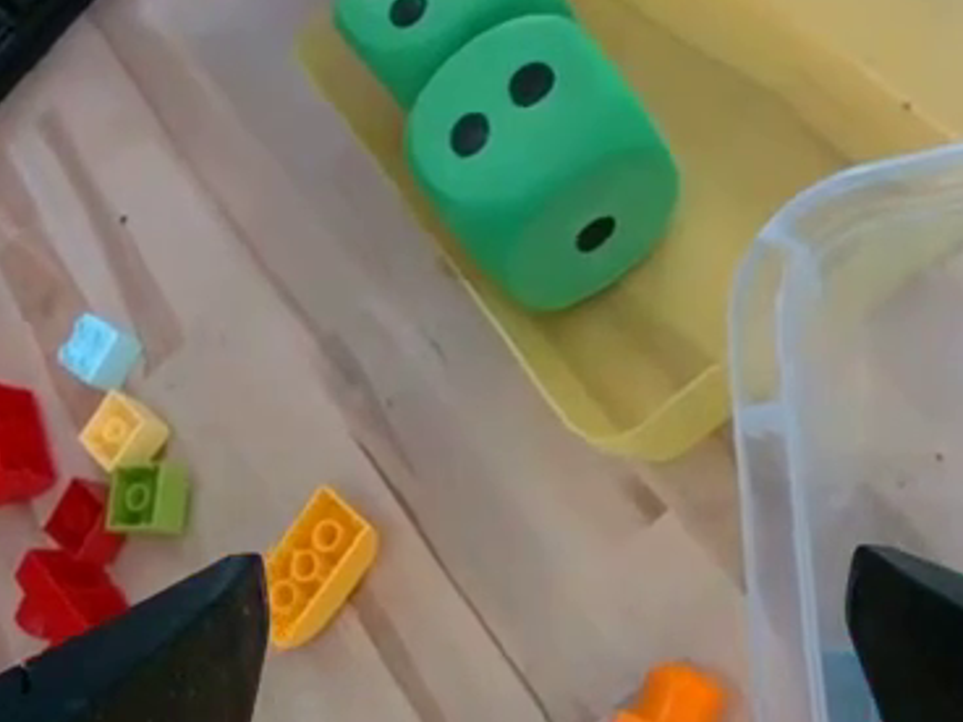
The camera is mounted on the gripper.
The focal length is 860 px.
### Is it false that the light blue block near (x=103, y=349) sits left of the photo's centre?
no

### Which way should the wrist shift in the image, right or left, to go from hovering above the yellow block near (x=325, y=550) to hovering above the light blue block near (x=103, y=349)?
left

### Wiping the photo from its right edge toward its left edge, which gets reached sooner, the yellow block near (x=325, y=550) or the green block near (x=540, y=155)?
the green block

### If a depth cutoff kept only the closer of the light blue block near (x=103, y=349) and the green block near (x=540, y=155), would the light blue block near (x=103, y=349) be kept?
no

### If objects were handed over in order from the top of the image to the bottom, which of the green block near (x=540, y=155) or the yellow block near (x=325, y=550) would be handed over first?
the green block

### If each object's y is its pixel distance from the top edge of the image, which is nearer zero, the light blue block near (x=103, y=349) or the green block near (x=540, y=155)?
the green block

